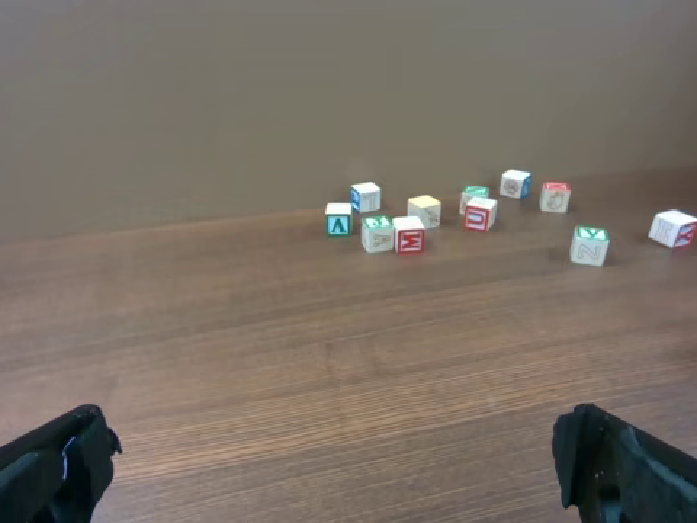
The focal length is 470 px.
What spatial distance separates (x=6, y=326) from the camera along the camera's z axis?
42.6cm

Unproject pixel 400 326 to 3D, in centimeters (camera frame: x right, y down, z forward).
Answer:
(4.5, 5.6, 41.2)

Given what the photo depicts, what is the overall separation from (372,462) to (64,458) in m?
0.243

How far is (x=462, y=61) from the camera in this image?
590 millimetres

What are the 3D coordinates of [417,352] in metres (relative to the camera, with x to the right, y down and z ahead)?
(0.056, 0.074, 0.383)

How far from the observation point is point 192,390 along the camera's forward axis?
1.153 ft

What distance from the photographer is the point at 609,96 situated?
65.9 centimetres

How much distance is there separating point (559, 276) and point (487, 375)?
0.567ft

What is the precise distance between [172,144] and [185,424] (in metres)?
0.364

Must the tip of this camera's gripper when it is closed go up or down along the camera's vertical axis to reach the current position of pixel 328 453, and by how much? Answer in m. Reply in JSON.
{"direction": "down", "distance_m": 0.089}

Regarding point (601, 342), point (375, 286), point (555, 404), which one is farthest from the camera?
point (375, 286)

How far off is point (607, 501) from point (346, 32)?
0.557m

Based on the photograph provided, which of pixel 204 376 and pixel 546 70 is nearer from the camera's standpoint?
pixel 204 376

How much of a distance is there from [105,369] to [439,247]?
1.162ft

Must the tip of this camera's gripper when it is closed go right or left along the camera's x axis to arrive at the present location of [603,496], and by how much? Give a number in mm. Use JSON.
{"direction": "right", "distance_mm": 48}

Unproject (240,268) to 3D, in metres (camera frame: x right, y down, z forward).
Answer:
(-0.117, 0.007, 0.508)

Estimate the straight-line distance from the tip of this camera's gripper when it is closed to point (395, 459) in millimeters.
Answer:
222

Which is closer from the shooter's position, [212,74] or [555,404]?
[555,404]

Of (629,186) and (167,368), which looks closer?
(167,368)

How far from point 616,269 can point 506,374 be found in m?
0.216

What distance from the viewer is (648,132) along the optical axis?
702 millimetres

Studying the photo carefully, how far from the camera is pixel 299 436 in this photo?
31.2cm

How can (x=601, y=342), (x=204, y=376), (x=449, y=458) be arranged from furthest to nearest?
(x=601, y=342) → (x=204, y=376) → (x=449, y=458)

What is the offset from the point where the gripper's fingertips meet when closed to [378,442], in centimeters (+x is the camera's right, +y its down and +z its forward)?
(2.2, 8.4, 21.2)

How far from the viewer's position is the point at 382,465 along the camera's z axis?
292 mm

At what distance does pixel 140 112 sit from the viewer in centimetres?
53.9

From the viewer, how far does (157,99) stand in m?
0.537
